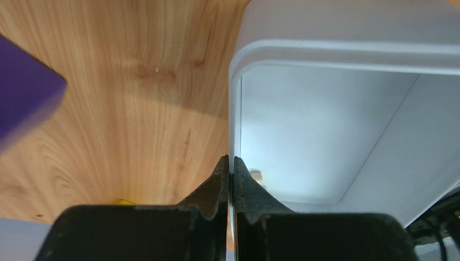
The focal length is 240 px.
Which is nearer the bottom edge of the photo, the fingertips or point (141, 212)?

Point (141, 212)

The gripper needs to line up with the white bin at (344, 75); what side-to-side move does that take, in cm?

Right: 6.7 cm

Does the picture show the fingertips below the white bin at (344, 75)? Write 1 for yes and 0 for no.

1

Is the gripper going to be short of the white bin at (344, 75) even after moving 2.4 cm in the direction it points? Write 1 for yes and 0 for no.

1

